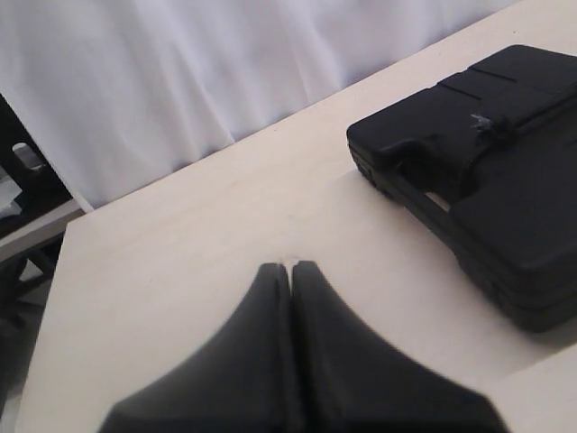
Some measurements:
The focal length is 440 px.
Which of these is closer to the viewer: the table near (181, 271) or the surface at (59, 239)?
table near (181, 271)

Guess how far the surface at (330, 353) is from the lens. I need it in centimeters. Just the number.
7.1

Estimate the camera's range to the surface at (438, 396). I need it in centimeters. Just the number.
5.6

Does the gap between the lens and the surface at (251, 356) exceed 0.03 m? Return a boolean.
true

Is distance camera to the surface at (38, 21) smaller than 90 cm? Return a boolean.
true

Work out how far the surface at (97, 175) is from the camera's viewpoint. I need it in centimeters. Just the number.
63.6

